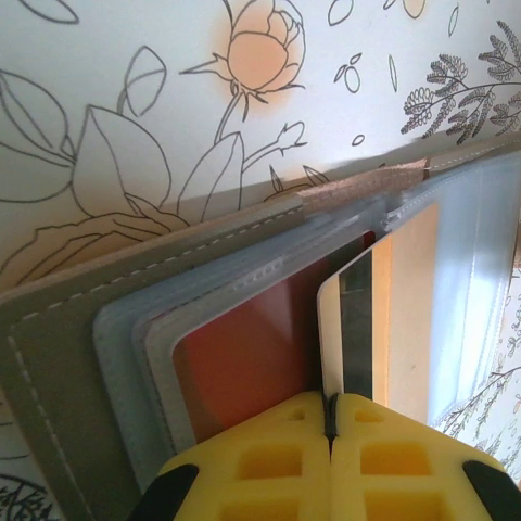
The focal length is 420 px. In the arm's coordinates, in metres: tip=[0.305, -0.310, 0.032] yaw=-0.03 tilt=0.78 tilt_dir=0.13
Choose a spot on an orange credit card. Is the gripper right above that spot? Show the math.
Orange credit card: pixel (405, 315)
Spot straight below the gripper: (282, 384)
Error right in the picture ≈ 0.030 m
Error up in the picture ≈ 0.013 m
Picture right, in the arm's axes = (cos(yaw), sin(yaw)) = (cos(-0.03), sin(-0.03)) = (1.000, -0.030)
Picture up, in the arm's axes = (-sin(yaw), cos(yaw)) = (0.030, 1.000)
Move = error right · picture right + error up · picture up = 0.030 · (1.000, -0.030) + 0.013 · (0.030, 1.000) = (0.030, 0.012) m
New position = tip + move = (0.305, -0.310) + (0.030, 0.012) = (0.335, -0.298) m
Length of the move = √(0.030² + 0.012²) = 0.032 m
Lined up (within 0.02 m)? 0.032 ≥ 0.02, so no
